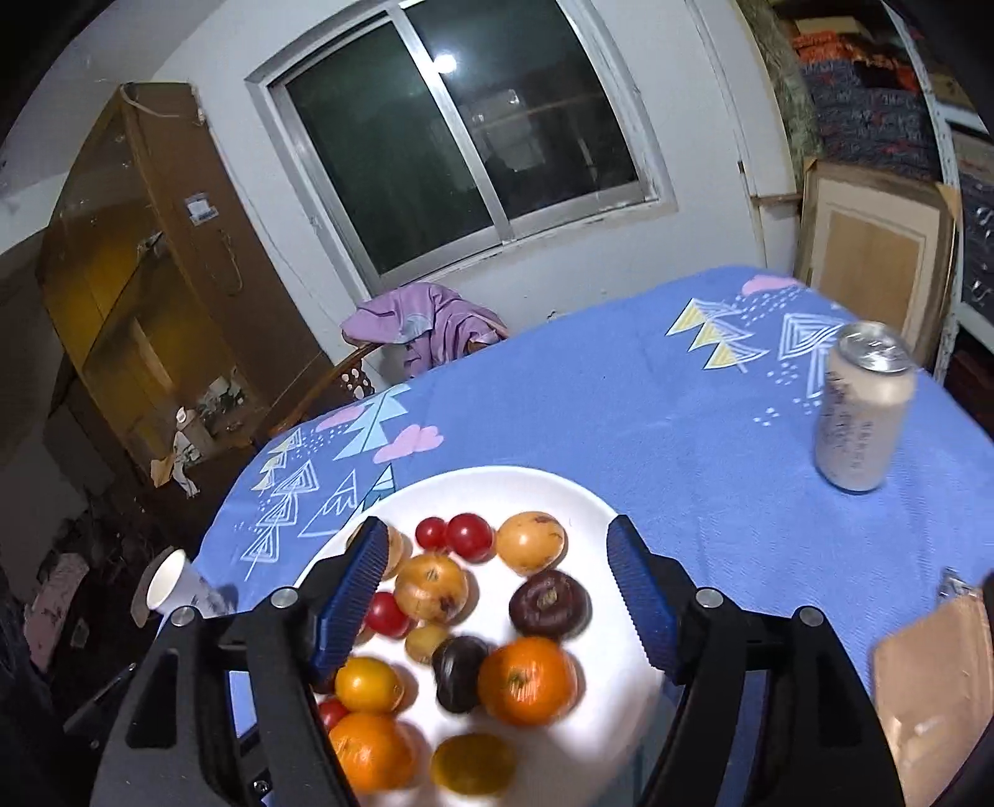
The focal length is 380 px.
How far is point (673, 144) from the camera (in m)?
0.879
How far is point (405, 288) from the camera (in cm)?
101.0
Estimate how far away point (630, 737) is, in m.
0.106
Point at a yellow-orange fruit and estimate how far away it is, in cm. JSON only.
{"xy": [532, 541], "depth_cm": 21.0}
